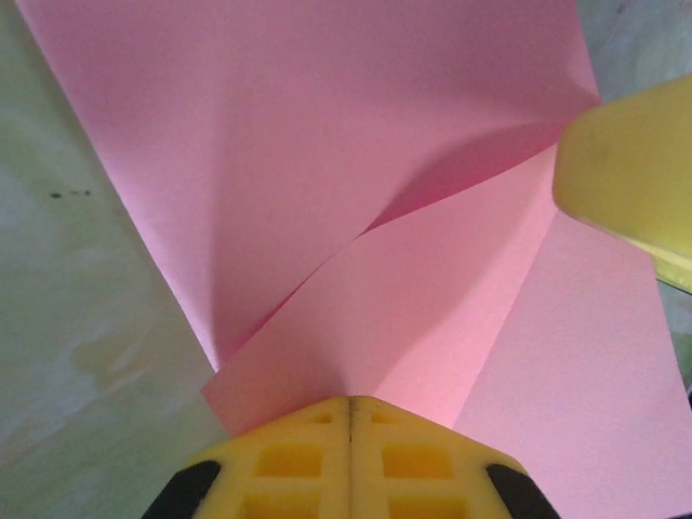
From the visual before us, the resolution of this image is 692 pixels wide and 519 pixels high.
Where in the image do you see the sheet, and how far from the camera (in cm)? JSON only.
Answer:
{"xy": [324, 141], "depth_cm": 7.8}

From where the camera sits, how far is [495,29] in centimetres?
10.1

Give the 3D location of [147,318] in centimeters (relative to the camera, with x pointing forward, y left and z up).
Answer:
(6.5, 3.1, -0.9)

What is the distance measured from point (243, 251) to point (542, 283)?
10.0cm

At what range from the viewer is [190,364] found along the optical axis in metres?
0.07

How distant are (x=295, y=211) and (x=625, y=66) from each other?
0.14 m

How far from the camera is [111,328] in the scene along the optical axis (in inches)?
2.47

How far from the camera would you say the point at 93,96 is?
55 mm

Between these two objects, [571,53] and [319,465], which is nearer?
[319,465]

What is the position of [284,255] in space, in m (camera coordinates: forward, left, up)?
(0.077, 0.011, 0.001)

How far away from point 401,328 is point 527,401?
69mm

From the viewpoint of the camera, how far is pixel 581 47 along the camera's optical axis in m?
0.13

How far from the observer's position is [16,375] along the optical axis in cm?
5.7

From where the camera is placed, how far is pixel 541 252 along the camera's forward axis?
13.2 cm

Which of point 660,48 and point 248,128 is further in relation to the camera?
point 660,48

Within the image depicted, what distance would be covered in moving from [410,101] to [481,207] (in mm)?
36

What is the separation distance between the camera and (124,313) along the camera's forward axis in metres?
0.06

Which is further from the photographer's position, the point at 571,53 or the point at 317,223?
the point at 571,53
